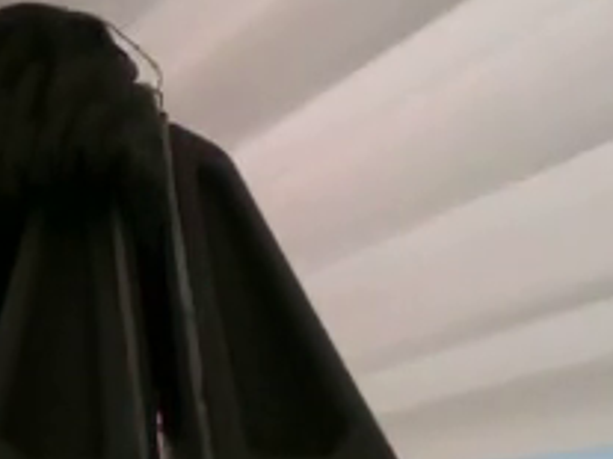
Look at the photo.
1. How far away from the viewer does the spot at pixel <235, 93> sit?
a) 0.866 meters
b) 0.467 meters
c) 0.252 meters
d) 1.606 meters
a
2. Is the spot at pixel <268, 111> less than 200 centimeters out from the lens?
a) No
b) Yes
b
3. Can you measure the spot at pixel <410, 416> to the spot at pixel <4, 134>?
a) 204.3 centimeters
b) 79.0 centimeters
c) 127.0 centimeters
c
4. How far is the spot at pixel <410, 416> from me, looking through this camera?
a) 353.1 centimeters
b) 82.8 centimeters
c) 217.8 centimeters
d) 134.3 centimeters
d
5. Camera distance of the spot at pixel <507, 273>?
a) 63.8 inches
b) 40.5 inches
b
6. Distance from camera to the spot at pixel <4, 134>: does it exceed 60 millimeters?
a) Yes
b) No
a
